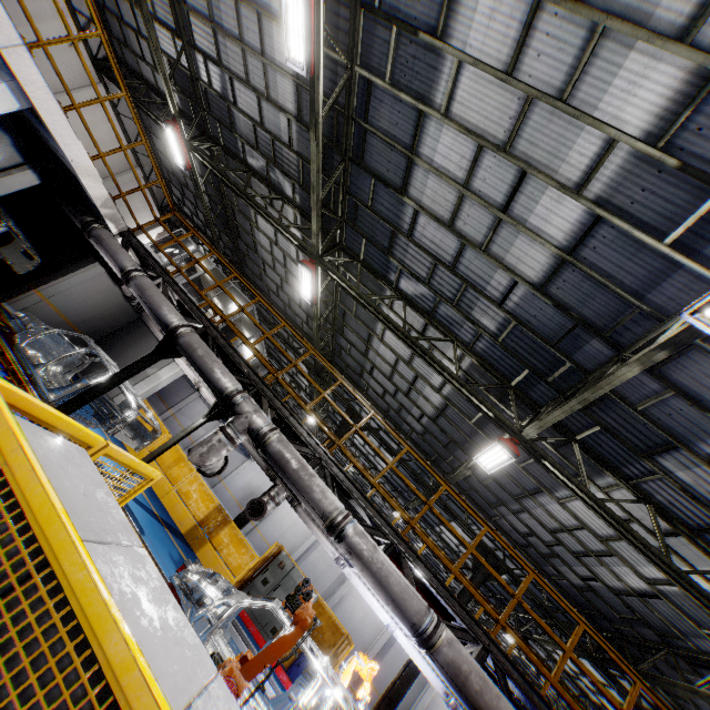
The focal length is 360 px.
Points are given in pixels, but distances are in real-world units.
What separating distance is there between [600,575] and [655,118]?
41.9 feet

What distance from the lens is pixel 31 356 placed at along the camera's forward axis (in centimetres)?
862

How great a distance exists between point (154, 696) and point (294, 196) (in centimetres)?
1260

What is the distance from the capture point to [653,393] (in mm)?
6664

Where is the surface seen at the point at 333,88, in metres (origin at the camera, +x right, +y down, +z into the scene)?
(-0.50, -6.12, 8.14)

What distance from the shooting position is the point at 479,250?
7621 mm

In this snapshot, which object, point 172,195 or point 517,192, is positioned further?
point 172,195

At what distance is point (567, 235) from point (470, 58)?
129 inches

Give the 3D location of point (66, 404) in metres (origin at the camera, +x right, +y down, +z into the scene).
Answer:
(-5.63, 0.96, 6.92)

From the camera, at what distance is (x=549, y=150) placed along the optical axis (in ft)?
18.6

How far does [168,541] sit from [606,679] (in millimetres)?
19213

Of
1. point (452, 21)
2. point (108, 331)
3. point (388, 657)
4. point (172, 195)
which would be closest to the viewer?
point (452, 21)

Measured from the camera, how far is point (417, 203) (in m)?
8.21

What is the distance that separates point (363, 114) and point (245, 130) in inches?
231

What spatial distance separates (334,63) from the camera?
774cm

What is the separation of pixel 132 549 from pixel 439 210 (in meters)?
8.01

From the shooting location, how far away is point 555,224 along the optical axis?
625 cm

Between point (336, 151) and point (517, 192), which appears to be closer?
point (517, 192)

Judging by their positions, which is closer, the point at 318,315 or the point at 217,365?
the point at 217,365

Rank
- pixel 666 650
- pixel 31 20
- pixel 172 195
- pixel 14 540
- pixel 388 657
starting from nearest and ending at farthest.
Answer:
1. pixel 14 540
2. pixel 31 20
3. pixel 666 650
4. pixel 172 195
5. pixel 388 657

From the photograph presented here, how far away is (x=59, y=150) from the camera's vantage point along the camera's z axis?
7.75 metres

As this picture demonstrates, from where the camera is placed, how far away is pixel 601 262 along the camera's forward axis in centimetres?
604

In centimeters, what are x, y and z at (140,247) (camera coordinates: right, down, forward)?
(-555, -277, 917)
